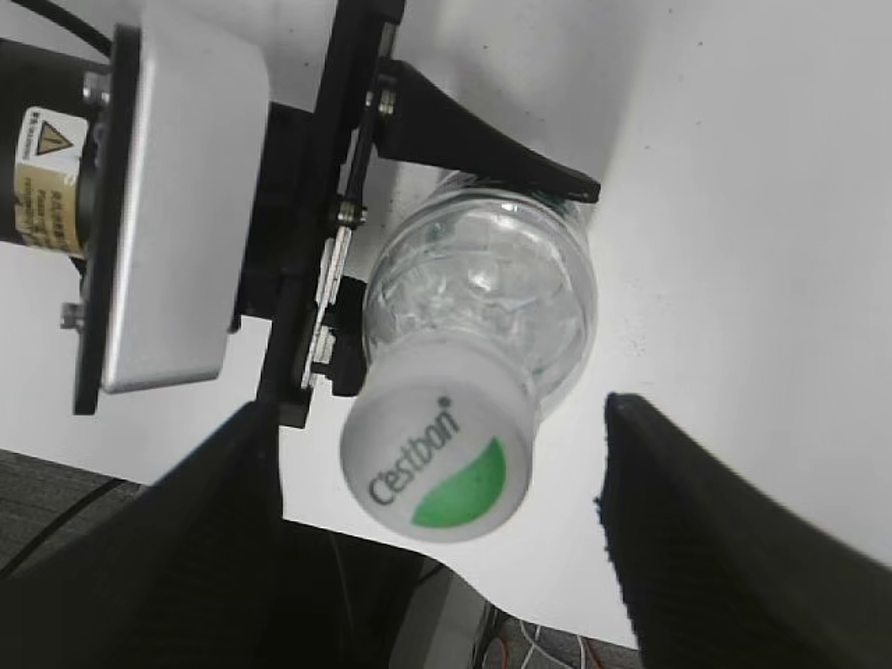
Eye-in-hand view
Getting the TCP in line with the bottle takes 0.9 centimeters right and 0.9 centimeters up.
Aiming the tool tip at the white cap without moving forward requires 0.1 centimeters left and 1.2 centimeters up.
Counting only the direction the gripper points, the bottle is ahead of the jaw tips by 3.7 centimeters.
